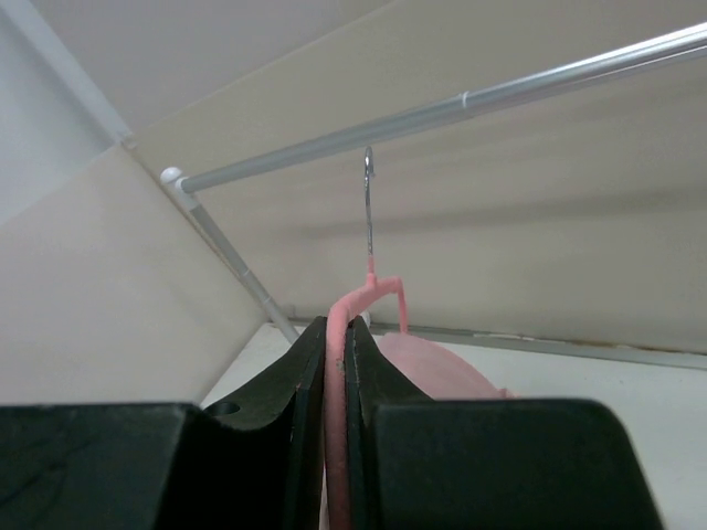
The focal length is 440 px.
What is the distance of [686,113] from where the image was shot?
42.6 cm

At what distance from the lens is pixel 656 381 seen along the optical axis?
1.955ft

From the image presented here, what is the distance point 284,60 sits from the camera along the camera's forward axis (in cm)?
61.6

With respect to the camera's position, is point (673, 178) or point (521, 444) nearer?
point (521, 444)

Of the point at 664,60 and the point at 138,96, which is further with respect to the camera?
the point at 138,96

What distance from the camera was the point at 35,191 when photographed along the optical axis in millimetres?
825

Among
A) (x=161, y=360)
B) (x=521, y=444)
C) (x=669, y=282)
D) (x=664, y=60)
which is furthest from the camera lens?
(x=161, y=360)

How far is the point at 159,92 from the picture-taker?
801 mm

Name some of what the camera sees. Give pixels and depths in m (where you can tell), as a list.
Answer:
- hanger [335, 366]
- rail [464, 105]: 0.322 m

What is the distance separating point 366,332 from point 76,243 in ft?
3.09

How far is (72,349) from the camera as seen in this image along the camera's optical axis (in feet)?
2.84

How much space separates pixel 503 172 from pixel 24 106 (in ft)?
2.85

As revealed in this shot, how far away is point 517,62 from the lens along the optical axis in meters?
0.47

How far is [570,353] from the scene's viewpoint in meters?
0.69

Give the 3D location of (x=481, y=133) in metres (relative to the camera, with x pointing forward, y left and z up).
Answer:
(0.547, -0.158, 0.170)

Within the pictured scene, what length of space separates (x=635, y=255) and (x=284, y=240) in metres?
0.64

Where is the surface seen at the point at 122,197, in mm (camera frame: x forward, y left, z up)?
(942, 508, 155)

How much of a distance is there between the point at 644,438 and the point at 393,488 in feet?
2.19
